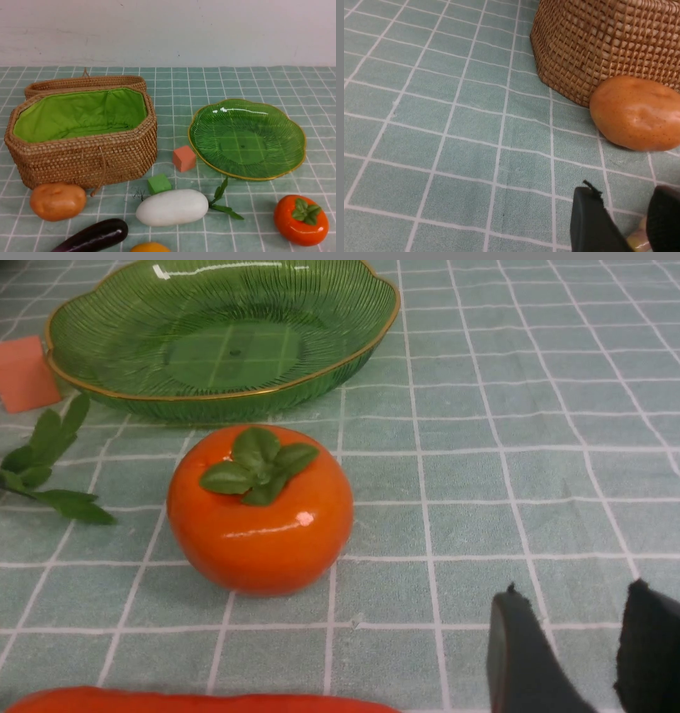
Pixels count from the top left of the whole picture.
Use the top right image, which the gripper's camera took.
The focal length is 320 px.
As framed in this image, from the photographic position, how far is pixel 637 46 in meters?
0.296

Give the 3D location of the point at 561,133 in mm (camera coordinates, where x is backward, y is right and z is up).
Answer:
(-305, 47, -7)

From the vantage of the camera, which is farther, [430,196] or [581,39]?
[581,39]

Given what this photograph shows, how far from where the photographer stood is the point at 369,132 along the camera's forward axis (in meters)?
0.255

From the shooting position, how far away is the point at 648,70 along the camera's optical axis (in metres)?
0.314

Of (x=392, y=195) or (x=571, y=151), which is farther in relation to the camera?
(x=571, y=151)

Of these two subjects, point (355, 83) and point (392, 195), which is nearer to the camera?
point (392, 195)

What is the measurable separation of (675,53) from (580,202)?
25.9 cm

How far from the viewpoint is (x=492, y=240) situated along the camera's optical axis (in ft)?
0.701

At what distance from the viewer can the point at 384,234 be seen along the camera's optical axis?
200 millimetres

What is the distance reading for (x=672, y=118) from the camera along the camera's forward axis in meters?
0.274

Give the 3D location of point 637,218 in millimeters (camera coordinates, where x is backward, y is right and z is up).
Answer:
(-254, 99, -73)

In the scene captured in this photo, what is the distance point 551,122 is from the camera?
0.314 metres

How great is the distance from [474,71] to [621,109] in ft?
0.514

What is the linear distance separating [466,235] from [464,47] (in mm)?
234

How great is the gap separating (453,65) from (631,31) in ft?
0.589

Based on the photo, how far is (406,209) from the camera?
0.215m

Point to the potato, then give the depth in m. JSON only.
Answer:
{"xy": [640, 113], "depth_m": 0.277}
